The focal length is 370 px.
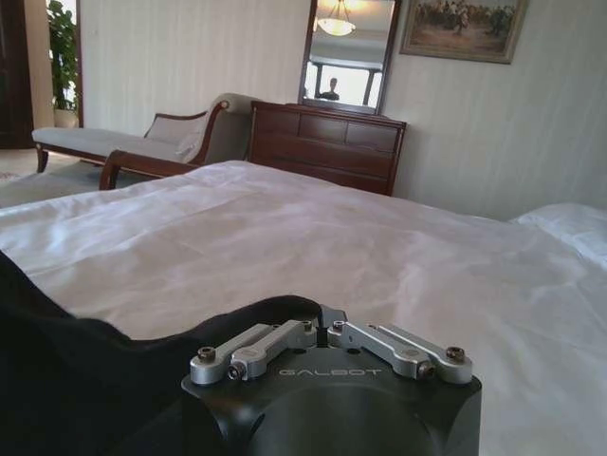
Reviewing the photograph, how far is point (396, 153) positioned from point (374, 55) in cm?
88.1

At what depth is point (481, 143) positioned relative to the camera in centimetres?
282.8

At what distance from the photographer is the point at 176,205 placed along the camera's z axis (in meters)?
0.730

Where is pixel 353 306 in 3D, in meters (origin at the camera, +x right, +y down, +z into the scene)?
(0.067, 0.093, 0.454)

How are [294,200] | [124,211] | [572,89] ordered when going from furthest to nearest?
1. [572,89]
2. [294,200]
3. [124,211]

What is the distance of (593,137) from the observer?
2608mm

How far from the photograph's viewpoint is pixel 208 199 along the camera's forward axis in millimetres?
803

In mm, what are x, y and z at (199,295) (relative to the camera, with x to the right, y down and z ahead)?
(-114, 75, 427)

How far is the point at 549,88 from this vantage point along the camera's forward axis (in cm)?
261.5

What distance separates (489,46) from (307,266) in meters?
2.857

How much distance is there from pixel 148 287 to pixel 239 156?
2852 millimetres

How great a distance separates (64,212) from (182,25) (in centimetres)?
323.6

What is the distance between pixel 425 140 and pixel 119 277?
289.0cm

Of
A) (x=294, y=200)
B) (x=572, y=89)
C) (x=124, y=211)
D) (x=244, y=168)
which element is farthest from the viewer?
(x=572, y=89)

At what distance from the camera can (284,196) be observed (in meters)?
0.933

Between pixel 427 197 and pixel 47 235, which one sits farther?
pixel 427 197

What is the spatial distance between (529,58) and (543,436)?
120.27 inches

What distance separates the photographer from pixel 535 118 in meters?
2.683

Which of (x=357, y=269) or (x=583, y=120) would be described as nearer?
(x=357, y=269)

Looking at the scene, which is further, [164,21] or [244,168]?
[164,21]

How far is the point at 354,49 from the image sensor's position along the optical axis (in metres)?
2.899

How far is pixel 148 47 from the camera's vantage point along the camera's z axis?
3.434 meters

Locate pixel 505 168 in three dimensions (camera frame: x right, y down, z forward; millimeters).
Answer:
(1577, -471, 2819)
